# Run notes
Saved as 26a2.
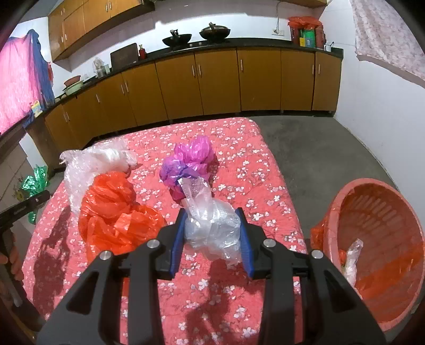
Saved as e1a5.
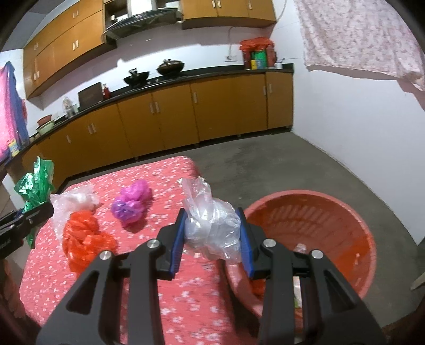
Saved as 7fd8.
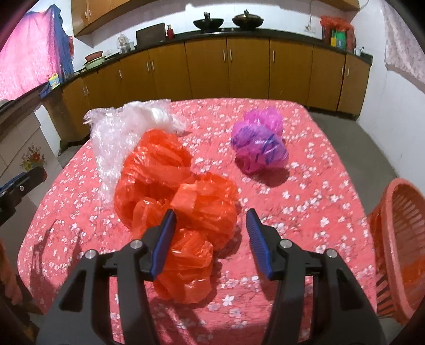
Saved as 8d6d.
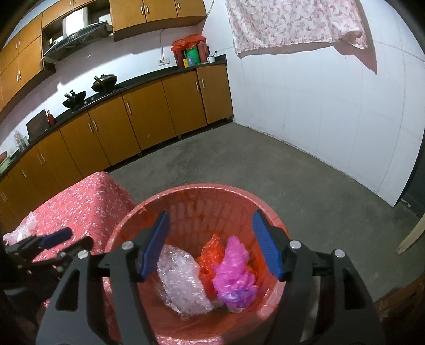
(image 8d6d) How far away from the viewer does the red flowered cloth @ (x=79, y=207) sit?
Looks like 310 millimeters.
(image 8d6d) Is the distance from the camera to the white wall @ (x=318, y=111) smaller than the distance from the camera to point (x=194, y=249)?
no
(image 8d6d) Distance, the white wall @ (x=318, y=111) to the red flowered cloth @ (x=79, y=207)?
They're about 1324 millimeters apart.
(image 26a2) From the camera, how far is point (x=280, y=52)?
Estimated at 1075 millimeters.
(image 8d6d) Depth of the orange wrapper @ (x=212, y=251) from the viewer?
I'd say 308 millimeters.
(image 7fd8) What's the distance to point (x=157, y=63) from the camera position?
Around 1248 millimeters.
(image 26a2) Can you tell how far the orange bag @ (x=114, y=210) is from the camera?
I'd estimate 169 millimeters.
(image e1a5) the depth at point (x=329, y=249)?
Point (x=329, y=249) sits about 281 millimeters away.
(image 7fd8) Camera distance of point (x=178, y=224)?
107 millimeters.
